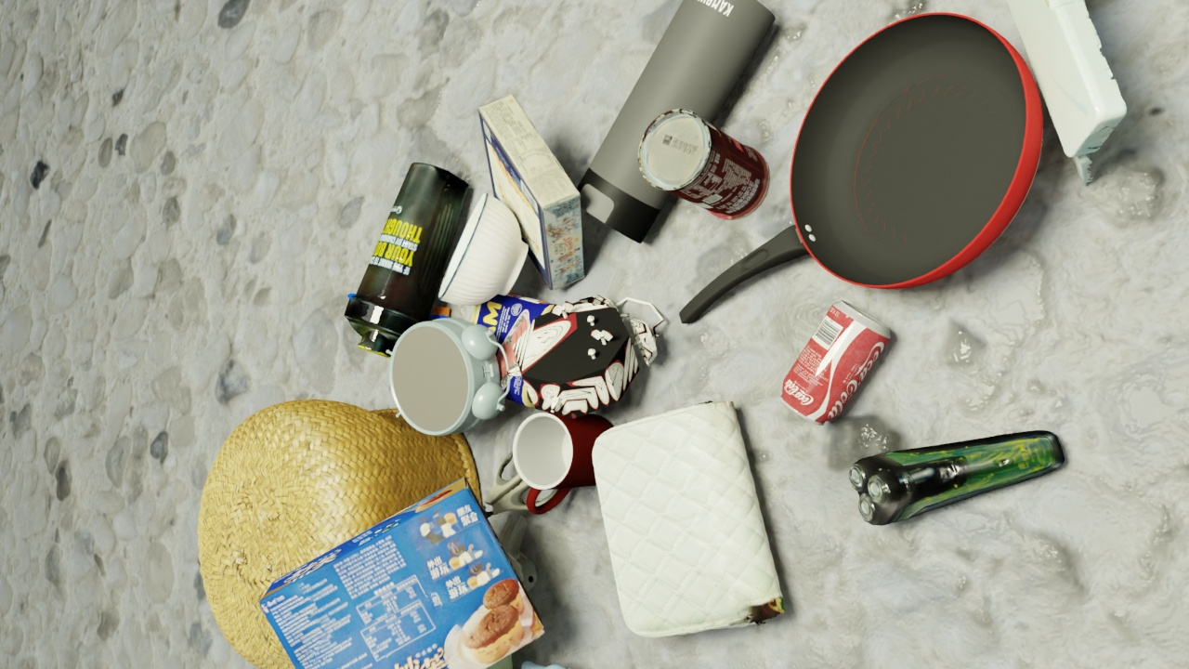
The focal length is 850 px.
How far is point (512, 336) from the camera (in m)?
0.878
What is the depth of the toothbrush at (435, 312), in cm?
104.8
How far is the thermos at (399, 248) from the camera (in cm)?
97.6
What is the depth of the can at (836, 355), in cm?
70.8
